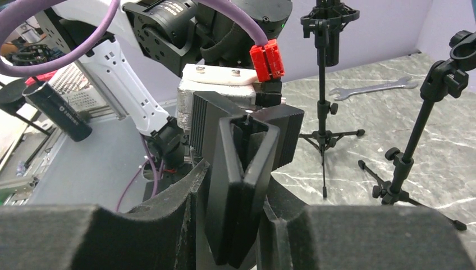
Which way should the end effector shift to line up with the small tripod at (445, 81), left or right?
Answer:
right
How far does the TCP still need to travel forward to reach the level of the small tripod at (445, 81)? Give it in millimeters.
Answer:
105
